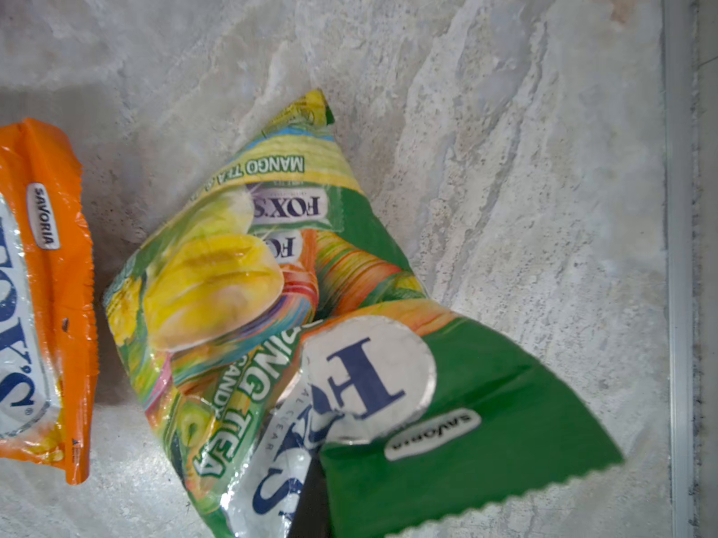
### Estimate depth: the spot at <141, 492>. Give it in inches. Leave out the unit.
5.7

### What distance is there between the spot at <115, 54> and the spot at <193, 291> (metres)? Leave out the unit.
0.114

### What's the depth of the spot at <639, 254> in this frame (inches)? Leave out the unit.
6.5

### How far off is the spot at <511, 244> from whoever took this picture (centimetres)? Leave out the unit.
15.6

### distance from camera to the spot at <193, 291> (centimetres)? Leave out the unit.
9.4

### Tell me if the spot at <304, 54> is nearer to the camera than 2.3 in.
No

